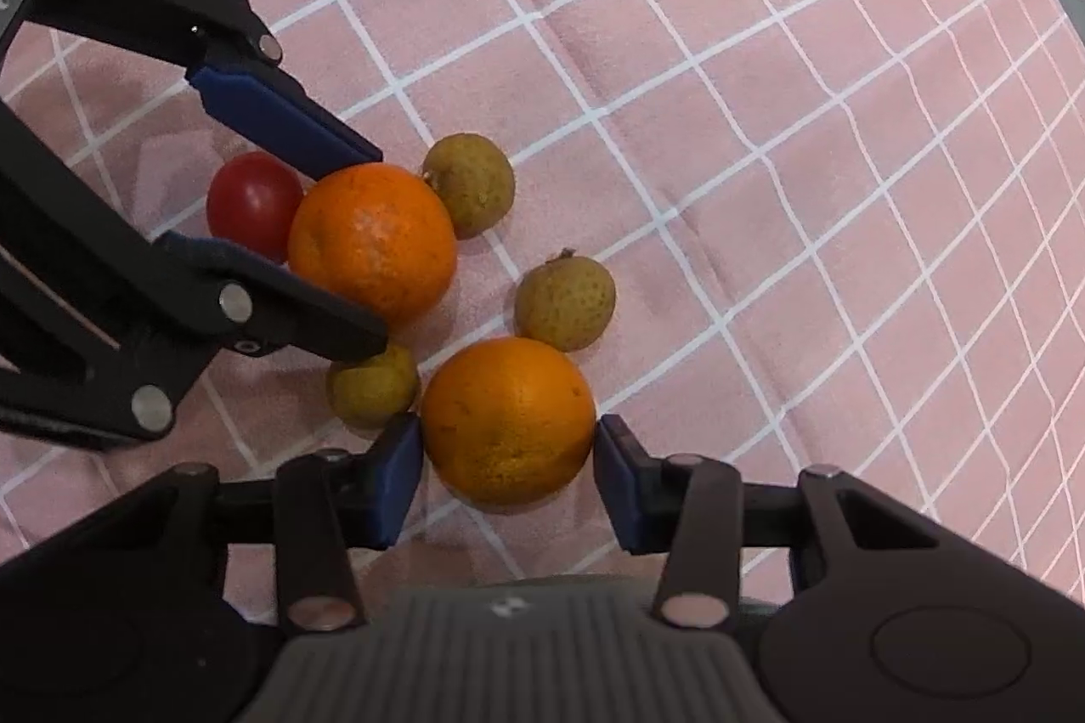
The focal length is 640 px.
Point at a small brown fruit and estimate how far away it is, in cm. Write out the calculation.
Position in the image: (563, 306)
Edges: (521, 283), (611, 317)
Size in the image = √((611 - 521)² + (317 - 283)²) = 96 px
True size ≈ 2.6 cm
Distance = focal length · true size / size in the image = 640 · 2.6 / 96 = 17.3 cm
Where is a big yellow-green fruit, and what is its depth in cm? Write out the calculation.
Position in the image: (380, 386)
Edges: (332, 407), (417, 373)
Size in the image = √((417 - 332)² + (407 - 373)²) = 92 px
True size ≈ 2.4 cm
Distance = focal length · true size / size in the image = 640 · 2.4 / 92 = 16.7 cm
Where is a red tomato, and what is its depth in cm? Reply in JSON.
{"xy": [257, 191], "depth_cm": 15.8}
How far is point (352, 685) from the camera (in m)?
0.043
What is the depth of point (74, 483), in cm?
16.1
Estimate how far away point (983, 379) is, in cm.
21.4
